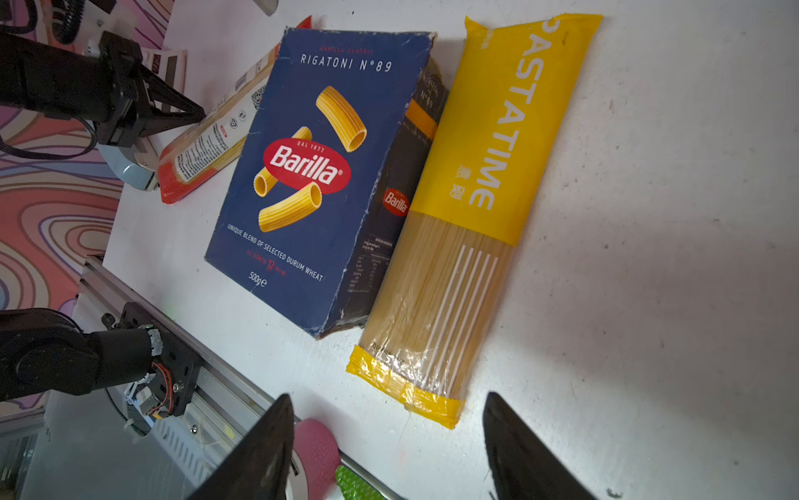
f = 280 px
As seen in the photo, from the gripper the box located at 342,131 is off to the left.
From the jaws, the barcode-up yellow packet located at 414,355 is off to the right as seen in the photo.
